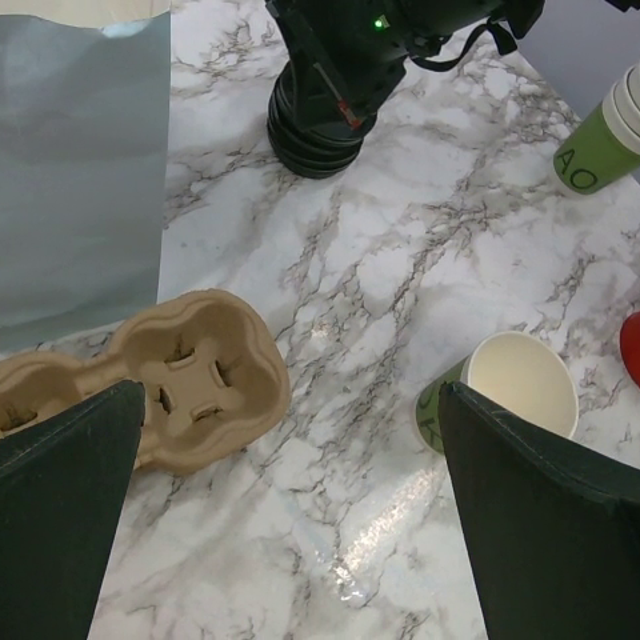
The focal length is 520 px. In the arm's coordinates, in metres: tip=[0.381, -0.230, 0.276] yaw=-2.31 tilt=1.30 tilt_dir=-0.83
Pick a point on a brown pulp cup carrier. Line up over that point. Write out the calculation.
Brown pulp cup carrier: pixel (203, 354)
Spot straight below the gripper: (196, 489)
Offset right in the picture ≈ -0.006 m
Offset up in the picture ≈ 0.090 m
Picture right, in the arm's axes = (cos(yaw), sin(yaw)) = (cos(-2.31), sin(-2.31)) = (-0.674, -0.739)
Picture up, in the arm's axes = (-sin(yaw), cos(yaw)) = (0.739, -0.674)
Move = offset right × picture right + offset up × picture up = -0.006 × (-0.674, -0.739) + 0.090 × (0.739, -0.674) = (0.071, -0.056) m
Goal = tip + move = (0.381, -0.230) + (0.071, -0.056) = (0.452, -0.286) m
Length of the move = √(0.071² + (-0.056)²) = 0.090 m
Lined up to begin with (within 0.02 m)? 0.090 ≥ 0.02, so no
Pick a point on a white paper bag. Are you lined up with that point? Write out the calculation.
White paper bag: pixel (24, 107)
Spot straight below the gripper: (196, 489)
Offset right in the picture ≈ -0.092 m
Offset up in the picture ≈ 0.100 m
Picture right, in the arm's axes = (cos(yaw), sin(yaw)) = (cos(-2.31), sin(-2.31)) = (-0.674, -0.739)
Picture up, in the arm's axes = (-sin(yaw), cos(yaw)) = (0.739, -0.674)
Move = offset right × picture right + offset up × picture up = -0.092 × (-0.674, -0.739) + 0.100 × (0.739, -0.674) = (0.136, 0.001) m
Goal = tip + move = (0.381, -0.230) + (0.136, 0.001) = (0.517, -0.229) m
Length of the move = √(0.136² + 0.001²) = 0.136 m
Lined up (within 0.02 m)? 0.136 ≥ 0.02, so no
